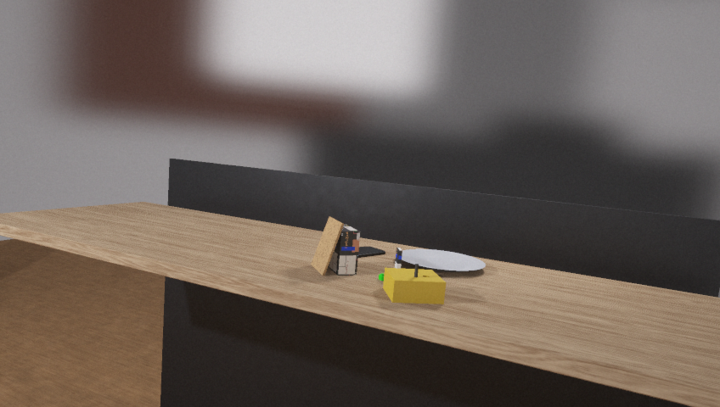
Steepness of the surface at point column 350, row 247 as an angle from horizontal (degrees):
90
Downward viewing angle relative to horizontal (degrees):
7
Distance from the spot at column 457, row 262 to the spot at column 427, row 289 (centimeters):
35.3
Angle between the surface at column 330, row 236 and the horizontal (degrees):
73
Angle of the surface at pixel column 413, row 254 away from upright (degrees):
75
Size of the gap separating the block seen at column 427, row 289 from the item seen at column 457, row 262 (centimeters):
11.6
